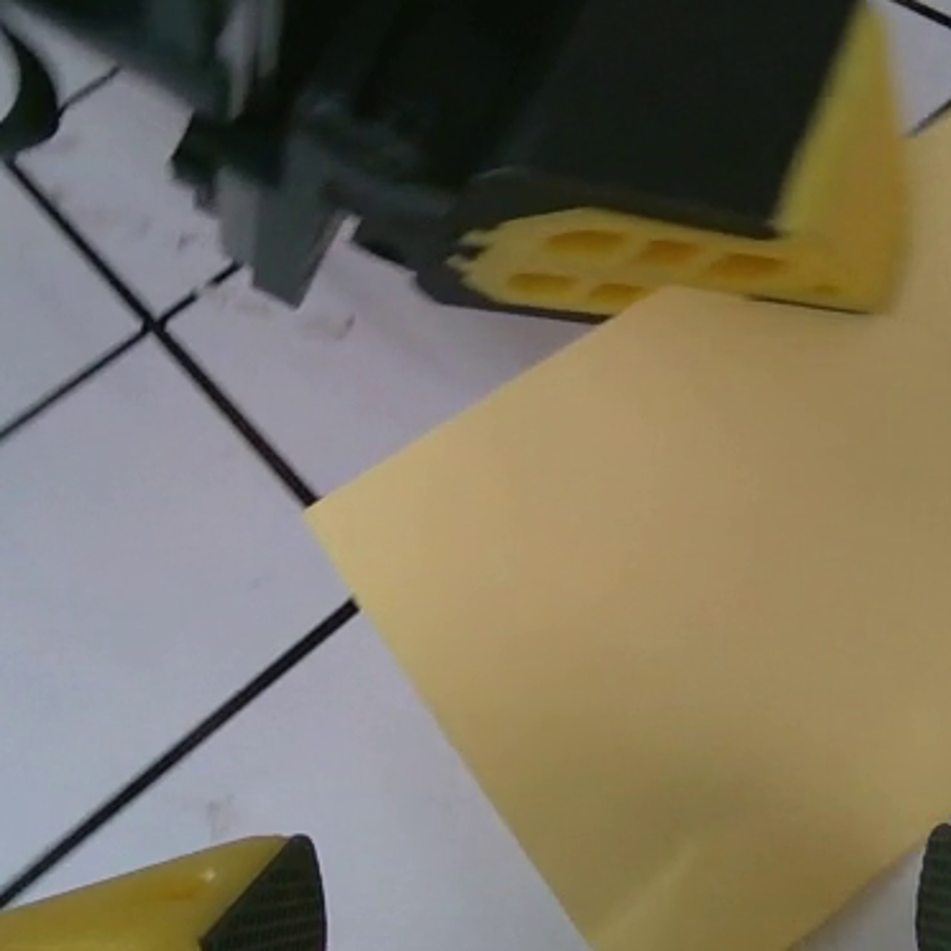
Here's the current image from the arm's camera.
Compared with the jaws, is the yellow sheet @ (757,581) on the left or the right? Reply in plain English.
=> From what I can see, right.
How far must the end effector move forward until its tips are level with the yellow sheet? Reply in plain English.
=> 5.9 centimetres from the fingertips.
